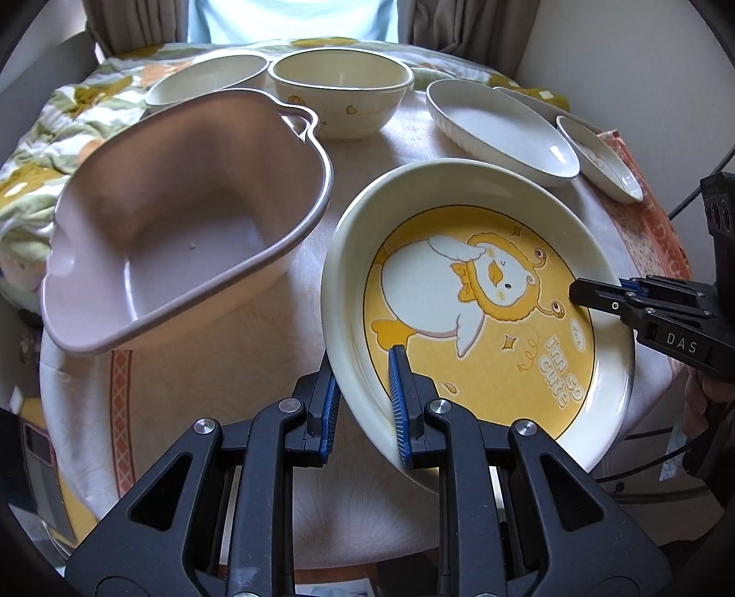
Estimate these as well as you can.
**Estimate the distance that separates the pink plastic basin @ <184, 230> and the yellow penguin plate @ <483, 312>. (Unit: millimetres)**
187 mm

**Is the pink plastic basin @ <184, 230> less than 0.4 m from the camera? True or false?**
True

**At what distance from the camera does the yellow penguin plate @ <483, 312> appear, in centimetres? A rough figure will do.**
15 cm

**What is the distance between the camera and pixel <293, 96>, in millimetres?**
164 mm

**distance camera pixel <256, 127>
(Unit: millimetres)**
144 mm

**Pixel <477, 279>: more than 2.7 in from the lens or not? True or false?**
True

